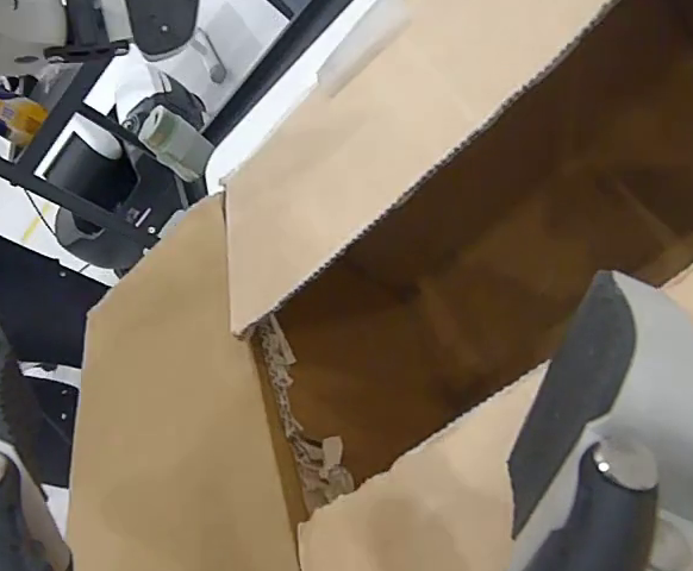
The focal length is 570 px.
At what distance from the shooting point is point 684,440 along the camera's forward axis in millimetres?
79

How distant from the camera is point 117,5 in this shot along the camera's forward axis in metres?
0.279

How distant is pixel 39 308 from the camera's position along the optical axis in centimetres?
75.8

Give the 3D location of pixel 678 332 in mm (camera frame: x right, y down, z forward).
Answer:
(47, 8, 86)

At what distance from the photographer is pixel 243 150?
58.3cm

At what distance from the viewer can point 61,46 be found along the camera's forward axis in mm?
276

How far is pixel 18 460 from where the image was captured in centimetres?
8.1

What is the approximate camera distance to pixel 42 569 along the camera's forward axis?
2.72 inches

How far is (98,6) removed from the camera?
0.916ft
